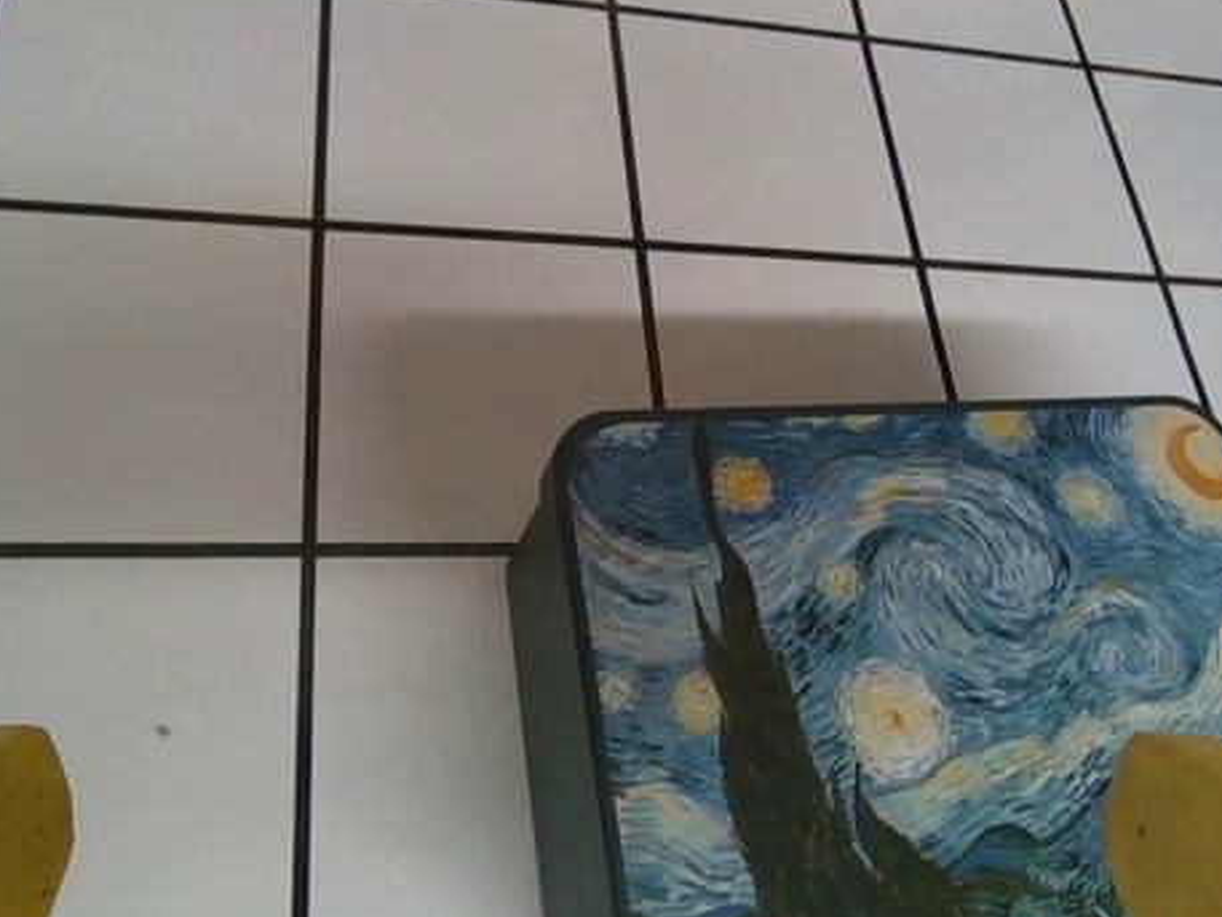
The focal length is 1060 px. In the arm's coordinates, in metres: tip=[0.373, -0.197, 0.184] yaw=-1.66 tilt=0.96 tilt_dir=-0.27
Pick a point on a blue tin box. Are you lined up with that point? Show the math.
Blue tin box: pixel (926, 688)
Spot straight below the gripper: (391, 879)
Gap right in the picture ≈ 0.094 m
Gap up in the picture ≈ 0.033 m
Picture right, in the arm's axes = (cos(yaw), sin(yaw)) = (cos(-1.66), sin(-1.66)) = (-0.089, -0.996)
Picture up, in the arm's axes = (-sin(yaw), cos(yaw)) = (0.996, -0.089)
Move = gap right × picture right + gap up × picture up = 0.094 × (-0.089, -0.996) + 0.033 × (0.996, -0.089) = (0.025, -0.097) m
Goal = tip + move = (0.373, -0.197) + (0.025, -0.097) = (0.398, -0.294) m
Length of the move = √(0.025² + (-0.097)²) = 0.100 m
Lined up (within 0.02 m)? 0.100 ≥ 0.02, so no
